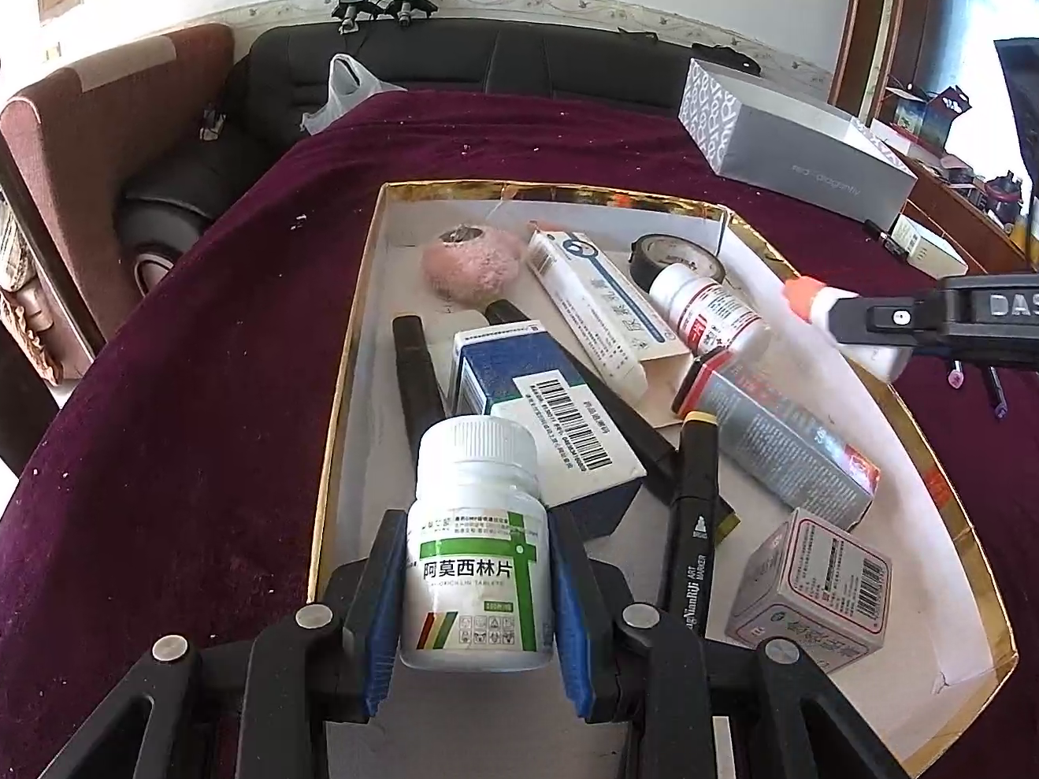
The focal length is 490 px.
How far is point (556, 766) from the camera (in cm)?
10.3
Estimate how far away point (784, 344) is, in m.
0.228
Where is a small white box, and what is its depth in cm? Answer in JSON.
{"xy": [814, 587], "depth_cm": 10.5}
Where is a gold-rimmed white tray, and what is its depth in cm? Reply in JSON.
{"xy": [494, 751], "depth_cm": 10.6}
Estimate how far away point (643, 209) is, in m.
0.268
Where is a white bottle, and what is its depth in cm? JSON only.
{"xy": [476, 565], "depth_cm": 9.4}
